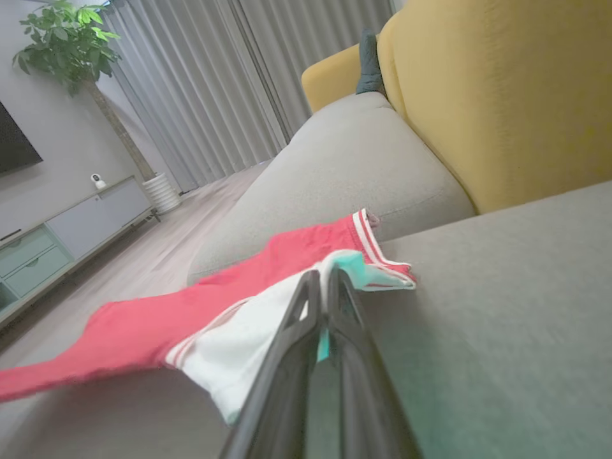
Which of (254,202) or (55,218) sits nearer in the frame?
(254,202)

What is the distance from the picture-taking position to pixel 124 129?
3.300 metres

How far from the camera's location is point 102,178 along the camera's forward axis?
124.89 inches

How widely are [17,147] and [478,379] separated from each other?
3311 mm

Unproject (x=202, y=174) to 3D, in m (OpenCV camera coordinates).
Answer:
(-1.322, -0.698, 4.151)

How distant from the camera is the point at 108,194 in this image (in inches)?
106.99

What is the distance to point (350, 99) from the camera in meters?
2.316

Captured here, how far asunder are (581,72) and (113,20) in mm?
4489

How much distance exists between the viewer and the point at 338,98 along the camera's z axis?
2.617 meters

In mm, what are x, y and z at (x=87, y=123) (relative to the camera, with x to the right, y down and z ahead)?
(-2135, -1035, 3208)

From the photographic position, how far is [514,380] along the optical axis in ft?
0.486

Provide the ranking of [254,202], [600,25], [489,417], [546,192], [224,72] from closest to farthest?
[489,417]
[600,25]
[546,192]
[254,202]
[224,72]

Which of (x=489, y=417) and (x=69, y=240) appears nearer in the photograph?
(x=489, y=417)

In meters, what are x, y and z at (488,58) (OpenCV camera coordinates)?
(0.210, -0.197, 0.362)

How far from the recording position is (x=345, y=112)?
5.510 feet

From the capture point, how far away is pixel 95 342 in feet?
0.990

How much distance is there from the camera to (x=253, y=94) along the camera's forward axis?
362.0 cm

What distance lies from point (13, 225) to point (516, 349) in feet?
10.265

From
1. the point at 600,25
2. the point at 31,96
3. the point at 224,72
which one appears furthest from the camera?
the point at 224,72

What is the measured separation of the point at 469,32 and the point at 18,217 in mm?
3088

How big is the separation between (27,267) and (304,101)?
113.13 inches

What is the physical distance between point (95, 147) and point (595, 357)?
12.720ft
